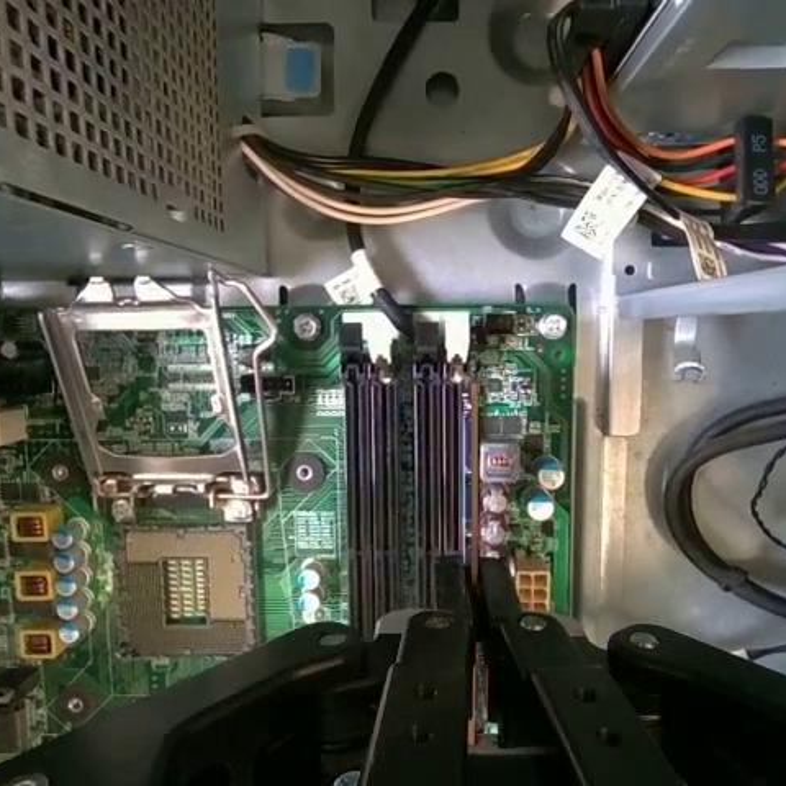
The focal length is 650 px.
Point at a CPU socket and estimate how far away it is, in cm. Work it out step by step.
Pixel: (184, 580)
Edge pixels: (119, 594), (247, 590)
Size in the image = √((247 − 119)² + (594 − 590)²) = 128 px
Actual size ≈ 4.0 cm
Distance = focal length × actual size / size in the image = 650 × 4.0 / 128 = 20.3 cm
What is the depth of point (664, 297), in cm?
15.0
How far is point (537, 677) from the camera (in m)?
0.10
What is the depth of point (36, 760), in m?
0.08
